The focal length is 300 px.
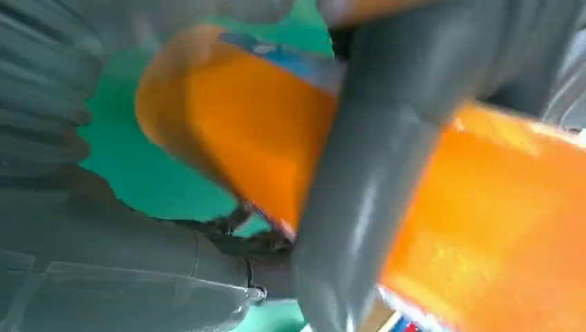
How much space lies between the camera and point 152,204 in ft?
0.819

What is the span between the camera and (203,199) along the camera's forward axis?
0.931 feet

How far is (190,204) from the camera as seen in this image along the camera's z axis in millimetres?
277

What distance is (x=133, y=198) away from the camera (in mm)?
235

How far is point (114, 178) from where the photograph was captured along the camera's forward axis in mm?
215

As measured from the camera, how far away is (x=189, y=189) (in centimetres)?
26.5
